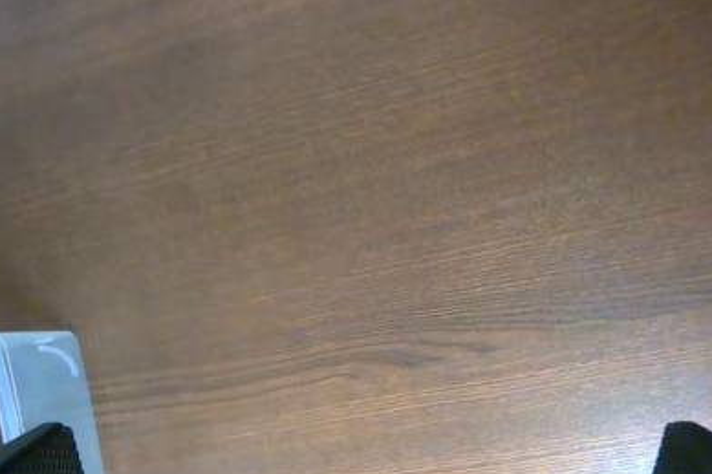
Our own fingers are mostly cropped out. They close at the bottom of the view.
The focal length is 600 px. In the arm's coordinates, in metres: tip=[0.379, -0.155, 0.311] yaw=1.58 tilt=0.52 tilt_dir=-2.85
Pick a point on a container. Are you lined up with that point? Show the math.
Container: pixel (4, 385)
Spot straight below the gripper: (435, 320)
Error right in the image ≈ -0.257 m
Error up in the image ≈ -0.038 m
Image right, in the arm's axes = (cos(yaw), sin(yaw)) = (cos(1.58), sin(1.58)) = (-0.009, 1.000)
Image up, in the arm's axes = (-sin(yaw), cos(yaw)) = (-1.000, -0.009)
Move = error right × image right + error up × image up = -0.257 × (-0.009, 1.000) + (-0.038) × (-1.000, -0.009) = (0.040, -0.257) m
Target = tip + move = (0.379, -0.155) + (0.040, -0.257) = (0.419, -0.412) m
Distance to move = √(0.040² + (-0.257)²) = 0.260 m
Lined up (within 0.02 m)? 0.260 ≥ 0.02, so no
